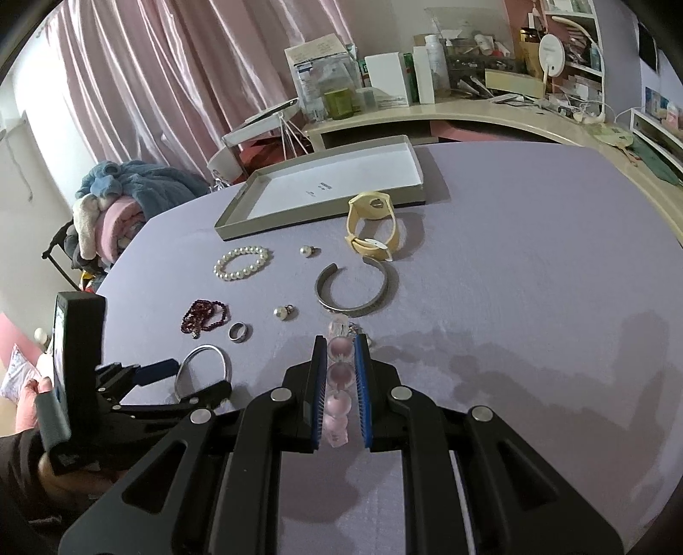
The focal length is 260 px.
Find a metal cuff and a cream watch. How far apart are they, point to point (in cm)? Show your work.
Metal cuff: at (383, 268), depth ~ 23.9 cm
Cream watch: at (373, 205), depth ~ 28.0 cm
Offset in the image plane ~ 7.1 cm
Depth offset = 28.0 - 23.9 = 4.1 cm
Straight-line distance = sqrt(offset in the image plane**2 + depth offset**2) = sqrt(7.1**2 + 4.1**2) = 8.2 cm
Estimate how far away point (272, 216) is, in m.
0.328
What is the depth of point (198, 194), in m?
1.164
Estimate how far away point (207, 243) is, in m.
0.390
